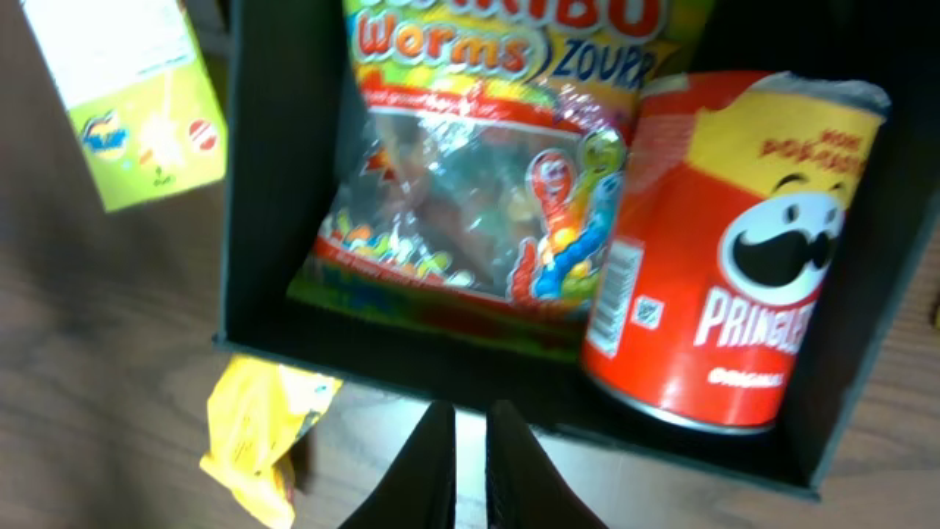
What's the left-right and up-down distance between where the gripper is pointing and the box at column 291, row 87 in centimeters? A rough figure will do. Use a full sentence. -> Getting the TCP in line with the box at column 291, row 87 takes 6 centimetres to the left and 6 centimetres up.
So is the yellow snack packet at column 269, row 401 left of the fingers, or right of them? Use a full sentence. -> Relative to the end effector, the yellow snack packet at column 269, row 401 falls on the left.
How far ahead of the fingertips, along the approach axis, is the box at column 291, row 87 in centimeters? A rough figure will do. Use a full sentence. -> Along where the gripper points, the separation between its tips and the box at column 291, row 87 is 10 centimetres.
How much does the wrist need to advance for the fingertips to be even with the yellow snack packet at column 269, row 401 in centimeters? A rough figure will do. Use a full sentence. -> Along the tool axis, the yellow snack packet at column 269, row 401 sits beyond the tool tip by 11 centimetres.
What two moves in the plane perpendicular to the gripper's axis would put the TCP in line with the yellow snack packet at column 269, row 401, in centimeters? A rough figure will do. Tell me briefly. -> You'd move 10 centimetres to the left and 9 centimetres down.
